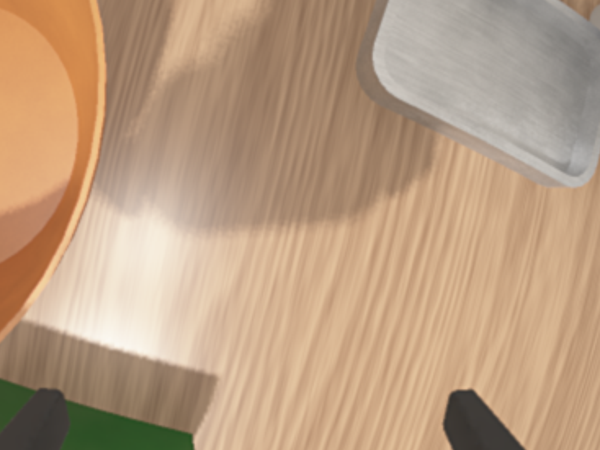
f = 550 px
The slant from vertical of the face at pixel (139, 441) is 0°.
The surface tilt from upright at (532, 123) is 90°.
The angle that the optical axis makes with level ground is 75°.
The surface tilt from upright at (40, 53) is 90°.
